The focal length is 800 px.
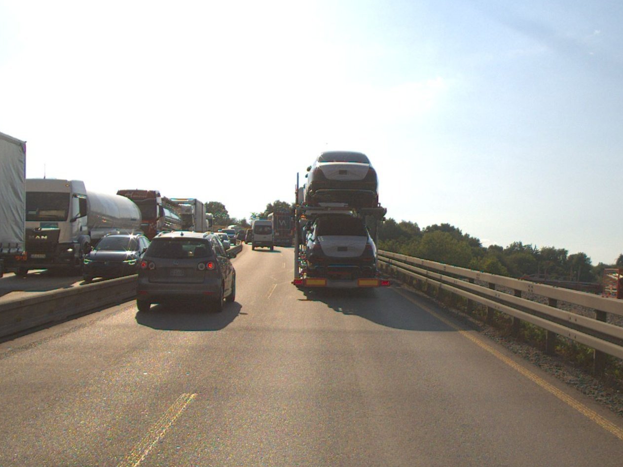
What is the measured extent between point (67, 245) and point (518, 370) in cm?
2145

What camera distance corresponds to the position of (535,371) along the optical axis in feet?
30.9

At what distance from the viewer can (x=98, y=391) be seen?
316 inches

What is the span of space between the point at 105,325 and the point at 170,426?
775 cm

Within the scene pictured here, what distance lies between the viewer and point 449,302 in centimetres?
1857

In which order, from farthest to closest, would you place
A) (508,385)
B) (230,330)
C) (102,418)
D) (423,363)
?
1. (230,330)
2. (423,363)
3. (508,385)
4. (102,418)

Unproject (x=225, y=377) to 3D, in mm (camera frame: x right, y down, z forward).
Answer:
(-956, 1517, 8882)

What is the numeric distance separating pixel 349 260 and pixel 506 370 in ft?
41.3

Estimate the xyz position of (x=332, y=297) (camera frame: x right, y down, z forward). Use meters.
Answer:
(0.55, 1.59, 20.94)

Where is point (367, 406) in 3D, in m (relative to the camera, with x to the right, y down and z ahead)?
(0.52, 1.53, 7.36)

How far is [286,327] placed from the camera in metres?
13.9

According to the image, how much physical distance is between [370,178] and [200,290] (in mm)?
6435

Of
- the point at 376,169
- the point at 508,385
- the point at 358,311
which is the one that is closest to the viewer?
the point at 508,385

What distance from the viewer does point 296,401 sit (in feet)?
24.4

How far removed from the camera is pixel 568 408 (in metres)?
7.31

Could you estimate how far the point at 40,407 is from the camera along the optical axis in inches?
283

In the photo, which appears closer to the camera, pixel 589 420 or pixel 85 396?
pixel 589 420

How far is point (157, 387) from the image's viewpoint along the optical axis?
822 centimetres

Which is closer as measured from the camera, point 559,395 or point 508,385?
point 559,395

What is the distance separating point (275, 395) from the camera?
309 inches

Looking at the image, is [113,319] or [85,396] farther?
[113,319]

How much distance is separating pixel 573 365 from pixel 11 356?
7.15m

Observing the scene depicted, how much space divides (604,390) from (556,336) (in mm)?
3246
